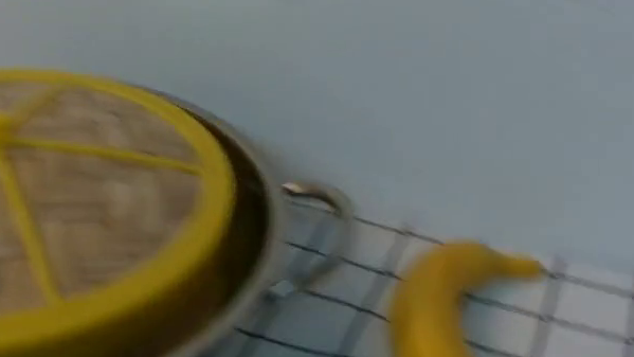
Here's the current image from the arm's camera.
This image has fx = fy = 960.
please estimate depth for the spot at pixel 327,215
23.7 inches
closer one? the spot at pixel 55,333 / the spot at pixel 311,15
the spot at pixel 55,333
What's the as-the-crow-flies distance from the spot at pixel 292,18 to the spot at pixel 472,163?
5.4 inches
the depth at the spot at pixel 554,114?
21.3 inches
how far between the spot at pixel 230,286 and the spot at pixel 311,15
7.2 inches
